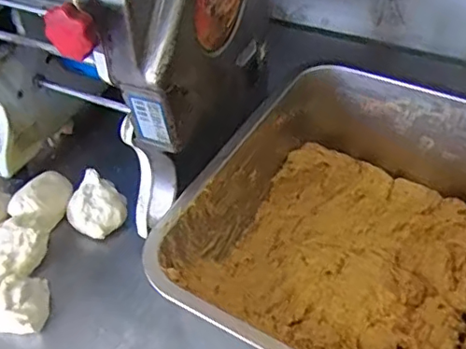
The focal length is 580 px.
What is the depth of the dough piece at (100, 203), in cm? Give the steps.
Edges: (111, 182), (83, 234)
True size ≈ 7.1 cm
Apparent size = √((111 − 83)² + (234 − 182)²) = 59 px
Depth = focal length × true size ÷ apparent size = 580 × 7.1 ÷ 59 = 69.8 cm
